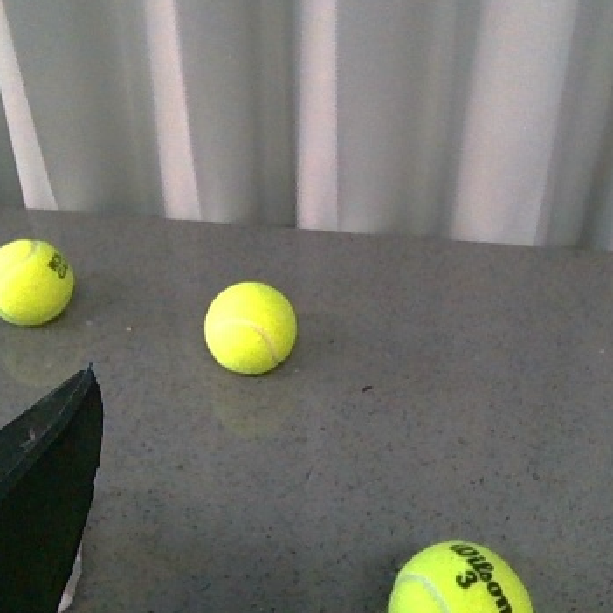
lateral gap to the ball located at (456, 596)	Right: 5 cm
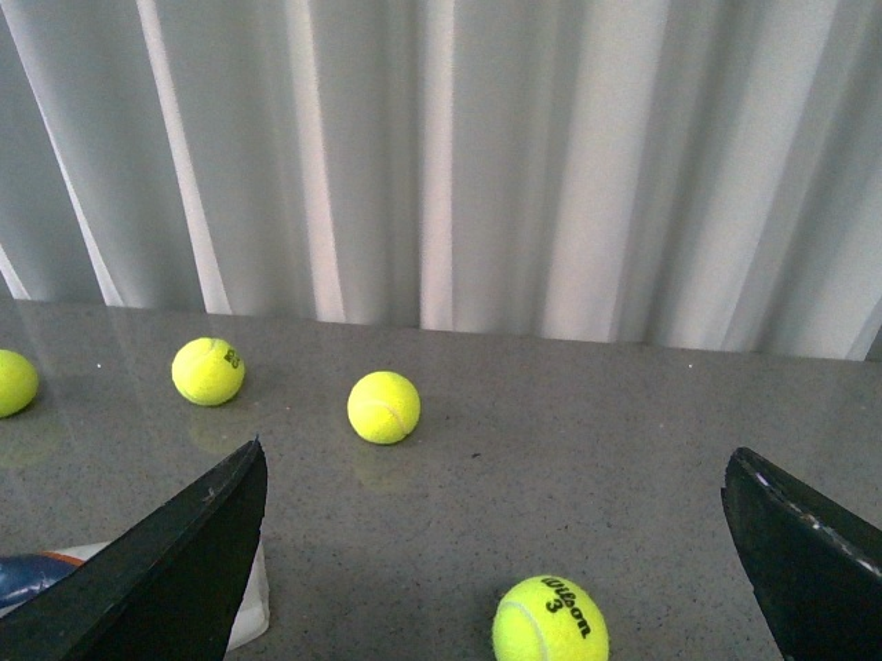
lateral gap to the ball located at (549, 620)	Right: 5 cm
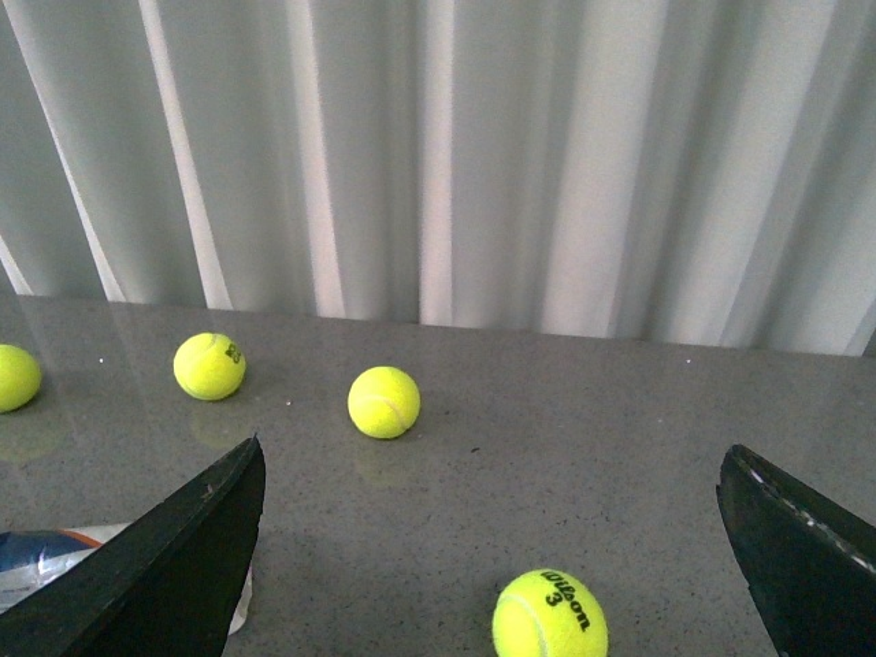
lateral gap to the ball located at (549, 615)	Right: 5 cm
